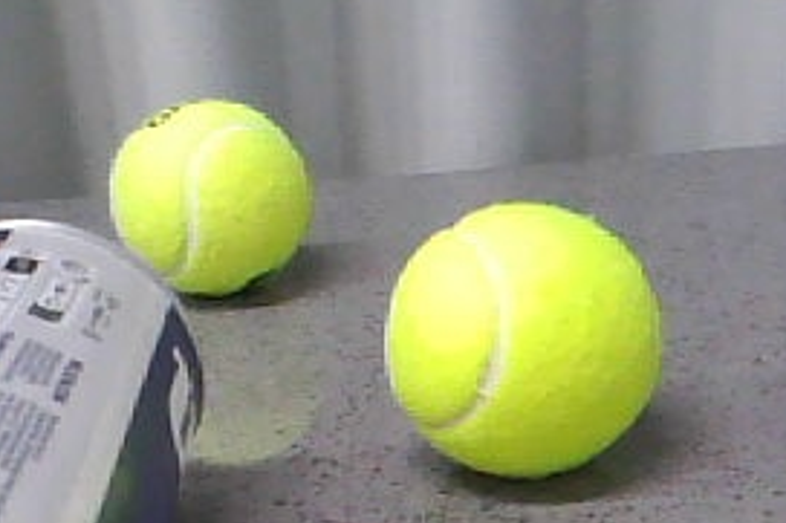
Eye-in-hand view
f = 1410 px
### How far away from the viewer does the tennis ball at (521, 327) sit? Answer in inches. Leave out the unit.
12.3

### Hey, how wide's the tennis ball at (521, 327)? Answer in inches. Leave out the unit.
2.5

